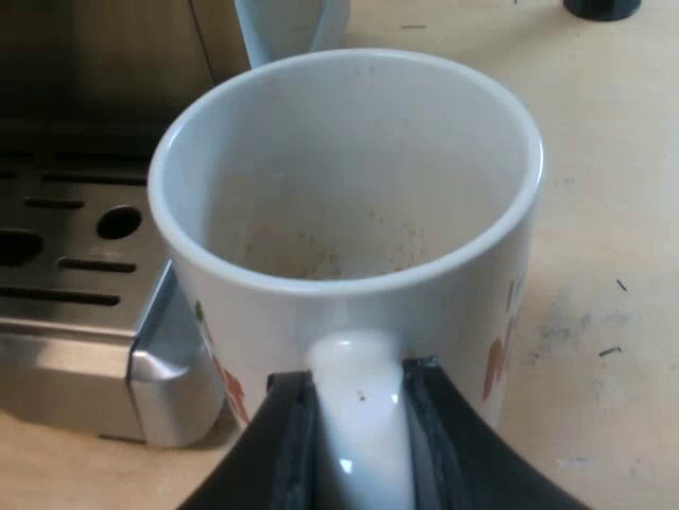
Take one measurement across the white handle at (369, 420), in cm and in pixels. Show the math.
Physical span ≈ 1.4 cm
Edge pixels: (319, 424), (406, 418)
Apparent span = √((406 - 319)² + (424 - 418)²) = 87 px
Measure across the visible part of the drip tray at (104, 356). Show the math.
Physical span ≈ 12.8 cm
Edge pixels: (111, 153), (111, 436)
Apparent span = 436 - 153 = 283 px
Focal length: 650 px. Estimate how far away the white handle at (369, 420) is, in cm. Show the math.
Depth = focal length × physical span / apparent span = 650 × 1.4 / 87 = 10.5 cm
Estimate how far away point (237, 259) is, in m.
0.17
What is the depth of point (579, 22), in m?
0.43
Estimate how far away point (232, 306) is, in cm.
12.4
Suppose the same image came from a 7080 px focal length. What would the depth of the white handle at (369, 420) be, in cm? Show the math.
Depth = focal length × physical span / apparent span = 7080 × 1.4 / 87 = 113.9 cm
